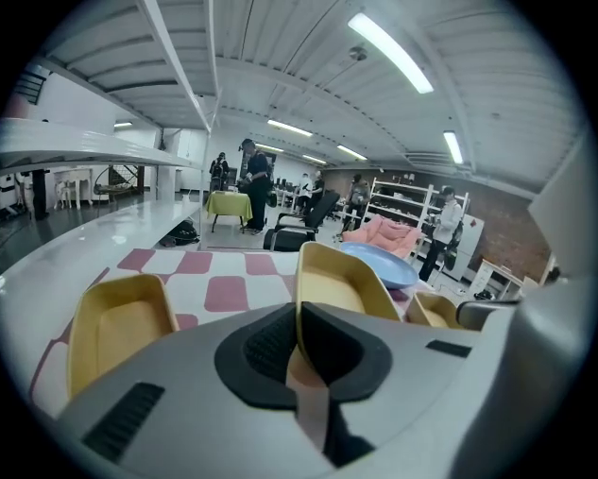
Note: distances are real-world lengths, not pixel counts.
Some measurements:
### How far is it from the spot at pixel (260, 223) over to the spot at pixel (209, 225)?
about 97.9 cm

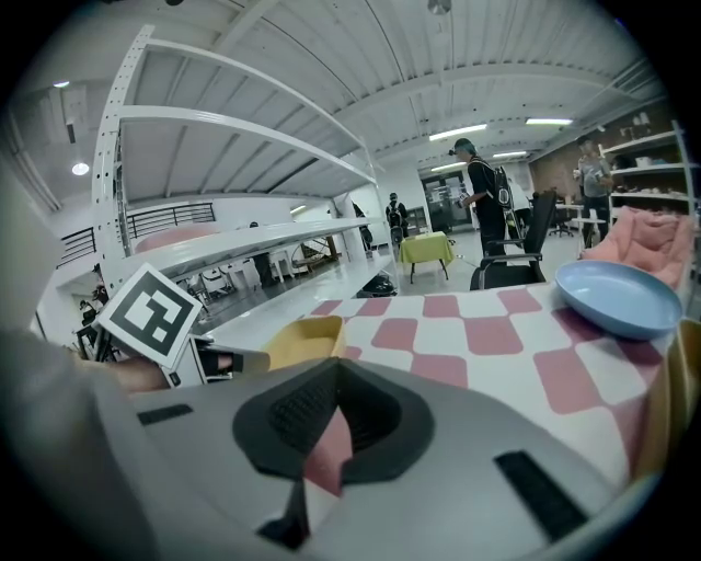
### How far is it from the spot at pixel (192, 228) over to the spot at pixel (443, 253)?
about 246.1 cm

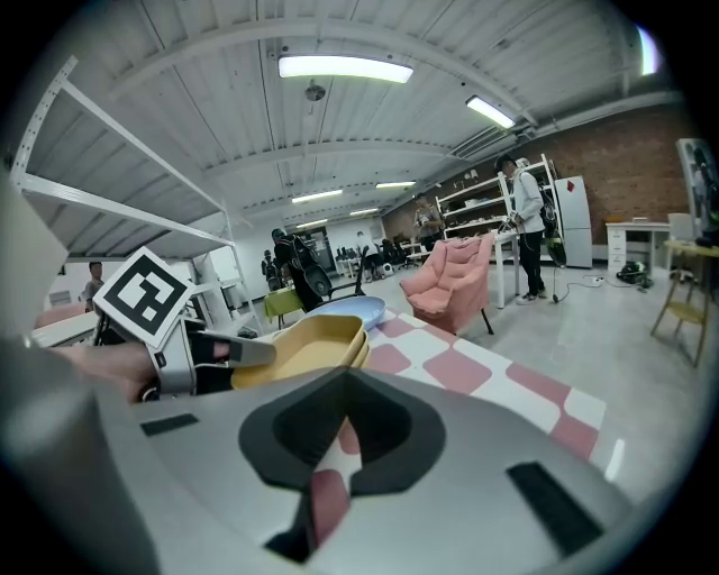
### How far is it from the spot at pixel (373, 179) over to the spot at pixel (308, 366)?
about 514.0 cm

